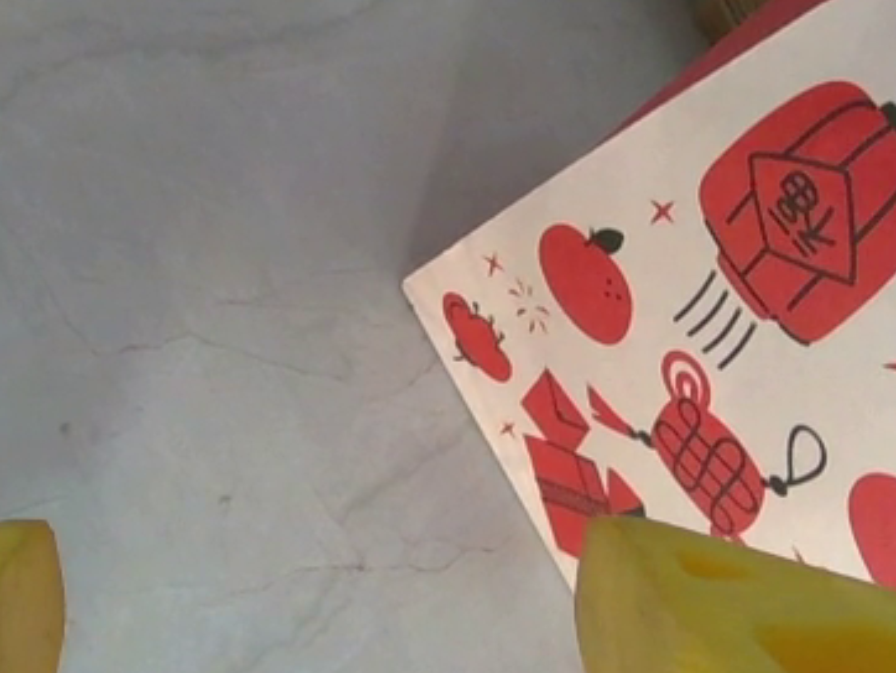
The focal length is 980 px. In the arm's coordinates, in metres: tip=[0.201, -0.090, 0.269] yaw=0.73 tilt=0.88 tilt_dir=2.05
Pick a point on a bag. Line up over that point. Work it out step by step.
Bag: pixel (820, 303)
Spot straight below the gripper: (88, 593)
Gap right in the picture ≈ 0.132 m
Gap up in the picture ≈ 0.056 m
Picture right, in the arm's axes = (cos(yaw), sin(yaw)) = (cos(0.73), sin(0.73)) = (0.745, 0.667)
Picture up, in the arm's axes = (-sin(yaw), cos(yaw)) = (-0.667, 0.745)
Move = gap right × picture right + gap up × picture up = 0.132 × (0.745, 0.667) + 0.056 × (-0.667, 0.745) = (0.061, 0.130) m
Goal = tip + move = (0.201, -0.090) + (0.061, 0.130) = (0.262, 0.040) m
Length of the move = √(0.061² + 0.130²) = 0.144 m
Lined up to begin with (within 0.02 m)? 0.144 ≥ 0.02, so no
